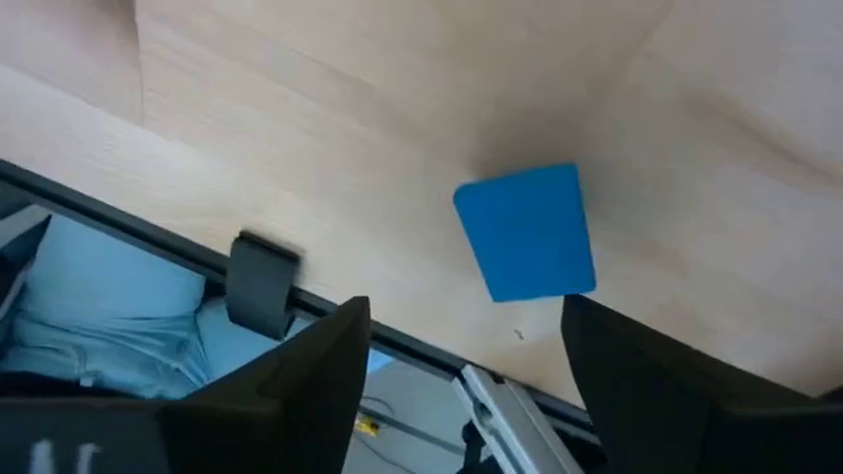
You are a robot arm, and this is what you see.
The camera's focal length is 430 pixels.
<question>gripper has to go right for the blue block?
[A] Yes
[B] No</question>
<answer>A</answer>
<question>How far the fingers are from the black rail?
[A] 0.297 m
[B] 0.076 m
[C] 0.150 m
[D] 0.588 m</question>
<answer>C</answer>
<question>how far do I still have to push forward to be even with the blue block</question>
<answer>0.005 m</answer>
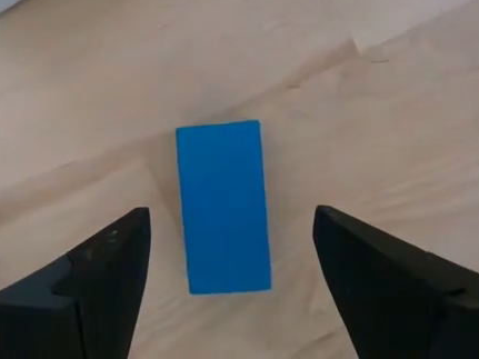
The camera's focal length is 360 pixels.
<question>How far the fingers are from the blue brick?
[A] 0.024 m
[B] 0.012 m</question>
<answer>B</answer>
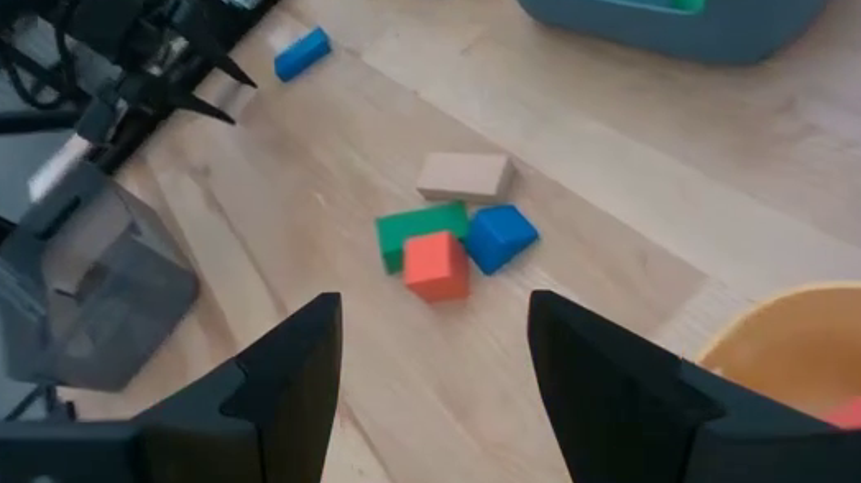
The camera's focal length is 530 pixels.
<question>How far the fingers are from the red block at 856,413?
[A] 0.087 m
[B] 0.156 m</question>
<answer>B</answer>
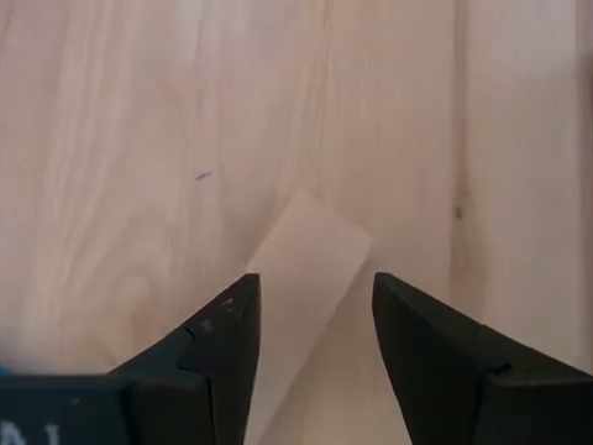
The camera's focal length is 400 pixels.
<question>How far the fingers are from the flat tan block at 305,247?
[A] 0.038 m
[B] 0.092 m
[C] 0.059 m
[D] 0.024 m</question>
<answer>D</answer>
